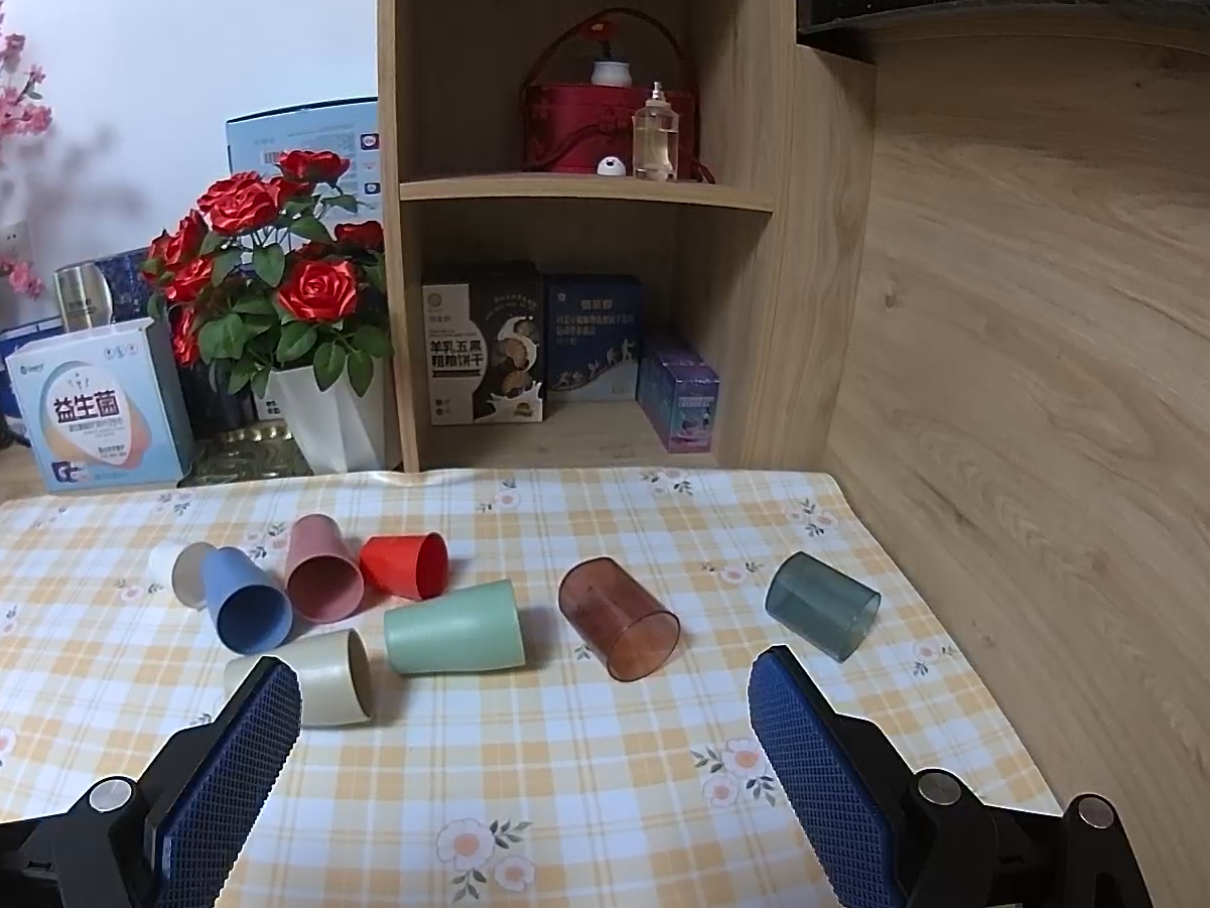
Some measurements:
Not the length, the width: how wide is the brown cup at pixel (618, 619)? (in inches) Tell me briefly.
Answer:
Around 2.5 in across.
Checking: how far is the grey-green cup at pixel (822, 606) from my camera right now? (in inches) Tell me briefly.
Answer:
19.5 in from the camera.
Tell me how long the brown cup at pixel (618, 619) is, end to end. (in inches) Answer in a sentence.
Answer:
My estimate is 4.5 in.
